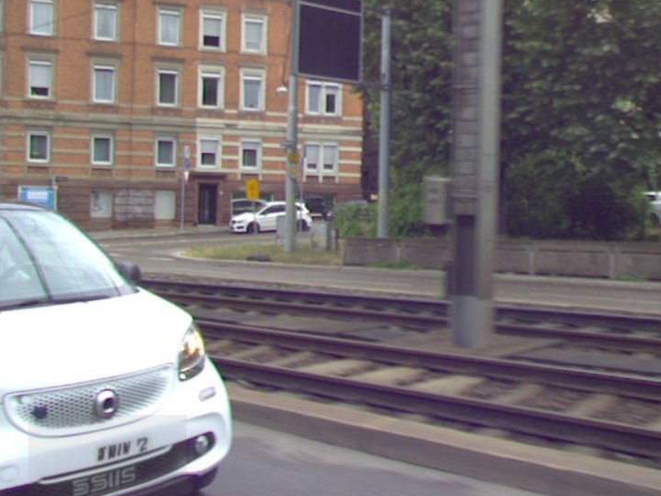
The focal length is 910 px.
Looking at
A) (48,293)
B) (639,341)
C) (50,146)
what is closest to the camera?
(48,293)

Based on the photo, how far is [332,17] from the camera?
24.9 meters

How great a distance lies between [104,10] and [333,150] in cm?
1510

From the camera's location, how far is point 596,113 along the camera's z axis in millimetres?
21526

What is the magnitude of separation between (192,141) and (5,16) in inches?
456

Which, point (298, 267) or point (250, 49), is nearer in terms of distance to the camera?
point (298, 267)

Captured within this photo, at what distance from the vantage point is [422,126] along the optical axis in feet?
86.9

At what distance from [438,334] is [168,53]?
144ft

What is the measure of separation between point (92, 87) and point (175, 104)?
4.51 meters

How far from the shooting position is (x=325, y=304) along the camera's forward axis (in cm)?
1420

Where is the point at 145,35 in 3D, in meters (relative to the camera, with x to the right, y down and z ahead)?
(-10.21, -11.51, 50.56)

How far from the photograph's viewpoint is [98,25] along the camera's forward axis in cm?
5026

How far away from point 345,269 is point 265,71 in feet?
96.8

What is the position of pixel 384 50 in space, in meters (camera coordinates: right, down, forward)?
(1.81, -6.35, 29.69)

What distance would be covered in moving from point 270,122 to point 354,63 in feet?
91.4

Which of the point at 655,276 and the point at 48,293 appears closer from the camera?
the point at 48,293

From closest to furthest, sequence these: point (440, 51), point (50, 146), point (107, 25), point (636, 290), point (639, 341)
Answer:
point (639, 341), point (636, 290), point (440, 51), point (50, 146), point (107, 25)

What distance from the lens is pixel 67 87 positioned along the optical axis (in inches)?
1955

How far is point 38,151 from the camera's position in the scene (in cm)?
4996

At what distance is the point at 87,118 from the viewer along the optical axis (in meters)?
49.9

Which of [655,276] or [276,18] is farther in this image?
[276,18]

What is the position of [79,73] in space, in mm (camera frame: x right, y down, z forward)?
(-13553, -9245, 49774)

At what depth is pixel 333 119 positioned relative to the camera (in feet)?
178
